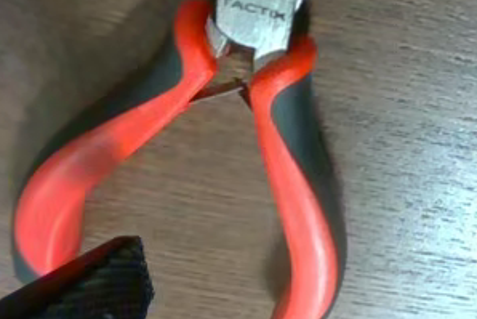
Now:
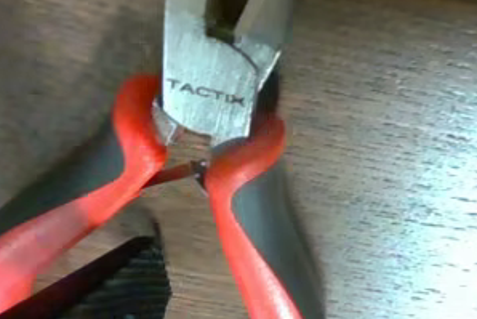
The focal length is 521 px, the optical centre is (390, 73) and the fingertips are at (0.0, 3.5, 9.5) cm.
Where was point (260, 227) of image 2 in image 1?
[293, 134]
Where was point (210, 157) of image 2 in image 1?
[251, 73]
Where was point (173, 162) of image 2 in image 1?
[220, 77]
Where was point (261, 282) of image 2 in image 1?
[294, 190]
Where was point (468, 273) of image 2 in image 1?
[471, 191]
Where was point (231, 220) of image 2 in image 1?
[269, 123]
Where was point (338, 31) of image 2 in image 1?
out of view
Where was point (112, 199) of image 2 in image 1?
[168, 107]
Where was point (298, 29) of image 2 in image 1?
out of view
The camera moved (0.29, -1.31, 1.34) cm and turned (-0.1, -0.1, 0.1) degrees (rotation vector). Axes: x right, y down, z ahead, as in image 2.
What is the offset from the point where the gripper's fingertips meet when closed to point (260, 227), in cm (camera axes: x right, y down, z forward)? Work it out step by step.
Match in image 1: (293, 134)
Lens distortion: small
With the camera's turn undone = (293, 134) rotated by (0.1, 0.1, -0.1) degrees = (294, 133)
Parallax in y = 133 - 227 = -94 px
Pixels from centre = 133 - 73 = 60 px
Depth = (focal length × move down - pixels from centre × move ahead) / parallax = (521 × (-1.31) - 60 × 1.34) / (-94) = (-682.51 - 80.4) / (-94) = -762.91 / (-94) = 8.1 cm
Right of the camera = (x - centre x) × depth / focal length = (260 - 390) × 8.1 / 521 = -2.0 cm
Down from the camera = (y - centre y) × depth / focal length = (227 - 73) × 8.1 / 521 = 2.4 cm
From the fingertips = (right, down, depth) - fingertips = (-2.0, 2.4, 8.1) - (0.0, 3.5, 9.5) = (-2.0, -1.1, -1.4) cm
If I closed now, would that point be between the fingertips? maybe
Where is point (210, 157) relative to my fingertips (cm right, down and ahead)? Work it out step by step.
Match in image 1: (251, 73)
Lens distortion: small
With the camera's turn undone = (251, 73) rotated by (0.1, 0.1, -0.1) degrees = (252, 72)
Parallax in y = 72 - 157 = -85 px
Pixels from centre = 72 - 73 = -1 px
Depth = (focal length × move down - pixels from centre × move ahead) / parallax = (521 × (-1.31) - (-1) × 1.34) / (-85) = (-682.51 - (-1.34)) / (-85) = -681.17 / (-85) = 8.0 cm
Right of the camera = (x - centre x) × depth / focal length = (210 - 390) × 8.0 / 521 = -2.8 cm
Down from the camera = (y - centre y) × depth / focal length = (157 - 73) × 8.0 / 521 = 1.3 cm
From the fingertips = (right, down, depth) - fingertips = (-2.8, 1.3, 8.0) - (0.0, 3.5, 9.5) = (-2.8, -2.2, -1.5) cm
If I closed now, would that point be between the fingertips? no
